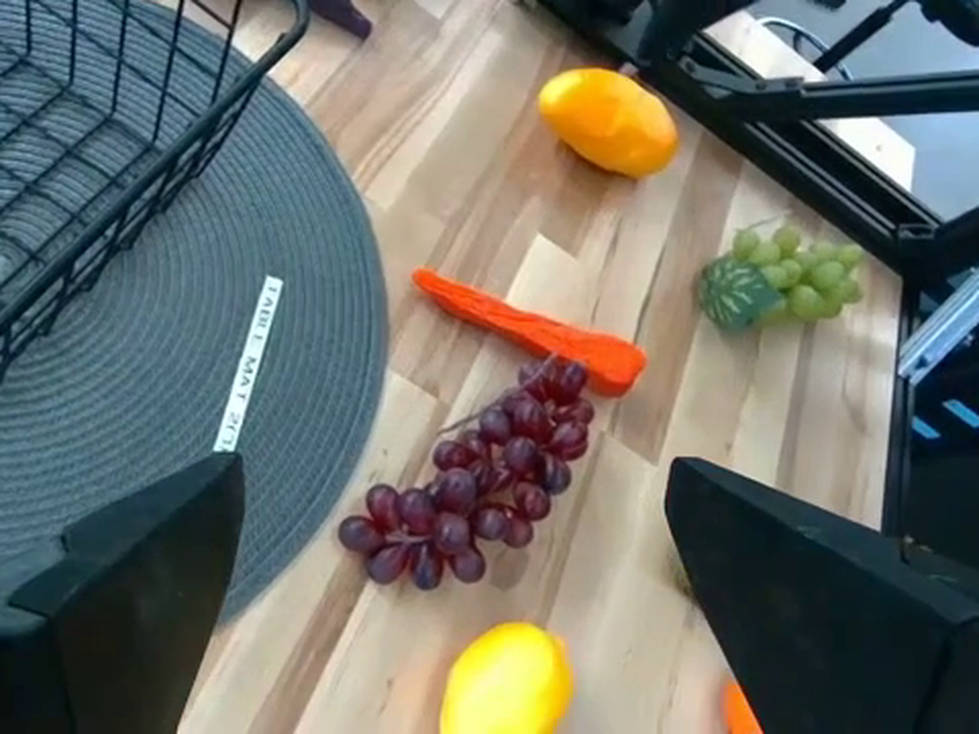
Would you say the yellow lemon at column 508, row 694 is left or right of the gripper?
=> Hmm, right.
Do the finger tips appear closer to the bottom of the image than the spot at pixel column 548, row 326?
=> Yes.
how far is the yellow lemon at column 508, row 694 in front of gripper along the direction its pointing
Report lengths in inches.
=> Roughly 4.8 inches.
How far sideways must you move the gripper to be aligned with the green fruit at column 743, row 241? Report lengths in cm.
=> From here, 22.0 centimetres to the right.
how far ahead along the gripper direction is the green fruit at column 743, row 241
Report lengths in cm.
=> 36.5 centimetres forward.
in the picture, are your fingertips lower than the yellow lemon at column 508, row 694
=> No.
